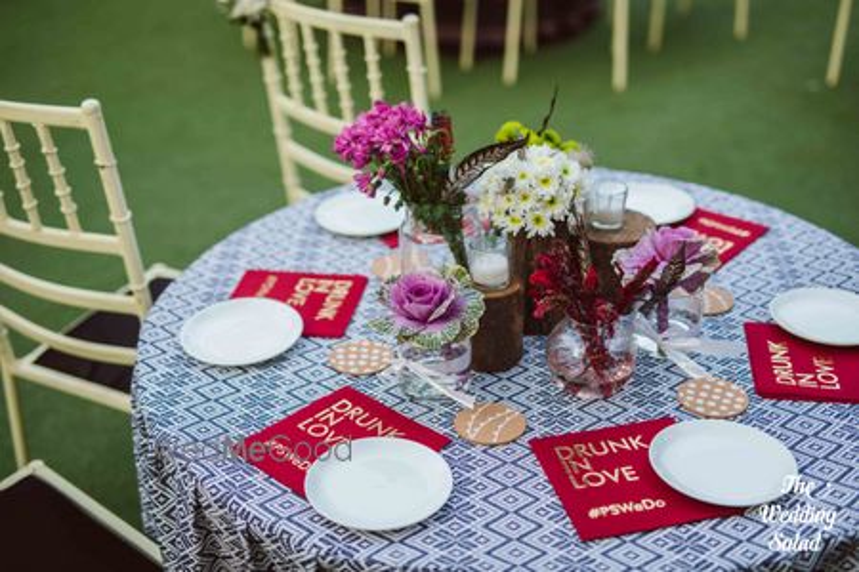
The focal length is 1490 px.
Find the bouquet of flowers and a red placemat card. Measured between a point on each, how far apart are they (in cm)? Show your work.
Bouquet of flowers: at (417, 164), depth ~ 199.1 cm
Red placemat card: at (329, 433), depth ~ 198.1 cm
Difference across the image ~ 37.6 cm
Depth difference = 199.1 - 198.1 = 1.0 cm
Straight-line distance = sqrt(difference across the image**2 + depth difference**2) = sqrt(37.6**2 + 1.0**2) = 37.6 cm
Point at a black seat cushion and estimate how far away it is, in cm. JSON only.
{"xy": [102, 334], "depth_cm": 268.3}
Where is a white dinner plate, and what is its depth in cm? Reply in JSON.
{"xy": [380, 485], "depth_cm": 188.4}
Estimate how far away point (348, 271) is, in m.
2.37
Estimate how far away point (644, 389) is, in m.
2.04
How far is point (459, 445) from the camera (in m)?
1.95
